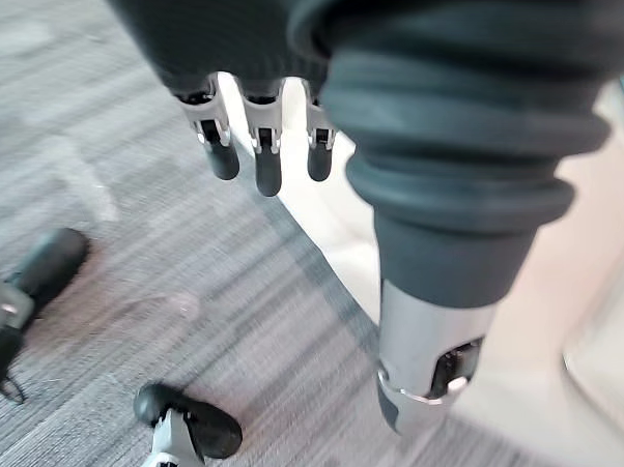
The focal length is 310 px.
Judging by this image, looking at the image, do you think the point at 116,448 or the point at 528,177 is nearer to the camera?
the point at 528,177

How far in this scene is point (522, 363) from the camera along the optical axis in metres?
0.306

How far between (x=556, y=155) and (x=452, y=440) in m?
0.833

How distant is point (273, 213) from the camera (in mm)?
628

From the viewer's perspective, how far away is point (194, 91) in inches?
4.13

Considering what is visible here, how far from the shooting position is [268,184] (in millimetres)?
189

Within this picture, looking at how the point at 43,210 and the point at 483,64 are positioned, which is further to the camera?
the point at 43,210

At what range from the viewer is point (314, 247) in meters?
0.640

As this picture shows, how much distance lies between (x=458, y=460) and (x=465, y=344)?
828 millimetres

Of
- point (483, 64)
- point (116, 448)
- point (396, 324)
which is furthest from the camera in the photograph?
point (116, 448)

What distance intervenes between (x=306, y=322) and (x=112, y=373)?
0.329 metres

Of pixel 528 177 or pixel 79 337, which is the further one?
pixel 79 337

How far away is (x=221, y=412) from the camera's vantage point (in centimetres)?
52.9

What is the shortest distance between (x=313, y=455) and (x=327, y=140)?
62.5 cm

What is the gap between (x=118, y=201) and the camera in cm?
56.0

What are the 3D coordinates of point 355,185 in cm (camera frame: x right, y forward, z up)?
(0.8, 6.2, 0.9)

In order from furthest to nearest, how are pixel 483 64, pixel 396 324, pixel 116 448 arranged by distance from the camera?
pixel 116 448, pixel 396 324, pixel 483 64

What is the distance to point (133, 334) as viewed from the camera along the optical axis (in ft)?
1.708

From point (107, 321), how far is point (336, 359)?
40.8 cm

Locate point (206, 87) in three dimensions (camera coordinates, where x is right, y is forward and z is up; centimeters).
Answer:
(-3.6, 11.0, 5.0)

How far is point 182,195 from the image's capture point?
0.590m

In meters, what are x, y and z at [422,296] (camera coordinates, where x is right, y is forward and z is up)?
(0.023, 0.065, -0.013)

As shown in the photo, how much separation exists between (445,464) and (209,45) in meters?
0.868
